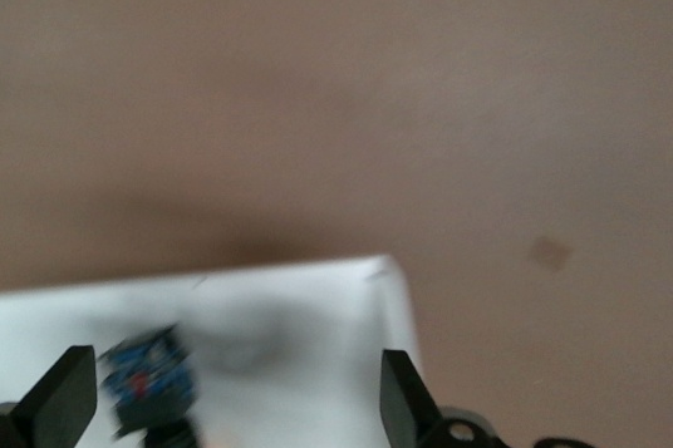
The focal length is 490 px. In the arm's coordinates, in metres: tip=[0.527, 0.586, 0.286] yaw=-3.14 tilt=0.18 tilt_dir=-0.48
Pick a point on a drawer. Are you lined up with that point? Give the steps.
Drawer: at (284, 305)
Where the gripper would land: (282, 284)
Gap right in the image ≈ 0.001 m
Gap up in the image ≈ -0.013 m
Image right, in the arm's axes = (cos(yaw), sin(yaw)) = (cos(-3.14), sin(-3.14)) = (-1.000, -0.002)
Image up, in the arm's axes = (-sin(yaw), cos(yaw)) = (0.002, -1.000)
Move = gap right × image right + gap up × image up = 0.001 × (-1.000, -0.002) + (-0.013) × (0.002, -1.000) = (-0.001, 0.013) m
Goal = tip + move = (0.527, 0.586) + (-0.001, 0.013) = (0.526, 0.599) m
Length of the move = √((-0.001)² + 0.013²) = 0.013 m
Lined up (within 0.02 m)? 0.013 < 0.02, so yes
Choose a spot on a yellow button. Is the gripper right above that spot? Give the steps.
Yellow button: at (161, 399)
Where the gripper would land: (282, 284)
Gap right in the image ≈ -0.058 m
Gap up in the image ≈ -0.053 m
Image right, in the arm's axes = (cos(yaw), sin(yaw)) = (cos(-3.14), sin(-3.14)) = (-1.000, -0.002)
Image up, in the arm's axes = (-sin(yaw), cos(yaw)) = (0.002, -1.000)
Move = gap right × image right + gap up × image up = -0.058 × (-1.000, -0.002) + (-0.053) × (0.002, -1.000) = (0.058, 0.053) m
Goal = tip + move = (0.527, 0.586) + (0.058, 0.053) = (0.585, 0.639) m
Length of the move = √(0.058² + 0.053²) = 0.079 m
Lined up (within 0.02 m)? 0.079 ≥ 0.02, so no
